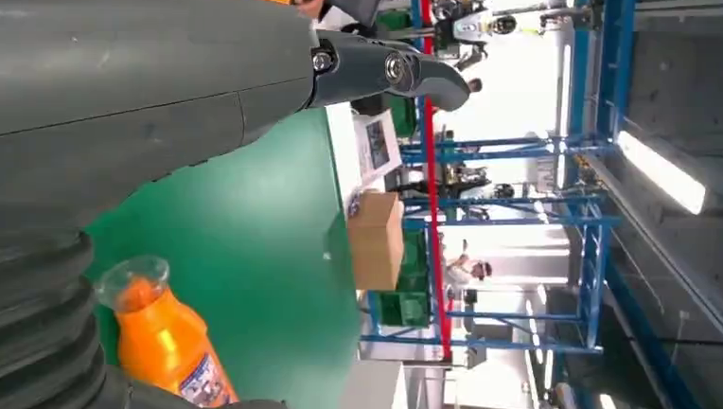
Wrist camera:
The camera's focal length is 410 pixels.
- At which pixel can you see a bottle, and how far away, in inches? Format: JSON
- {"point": [163, 350], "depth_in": 13.5}
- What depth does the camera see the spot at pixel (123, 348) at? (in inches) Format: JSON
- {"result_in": 13.3}
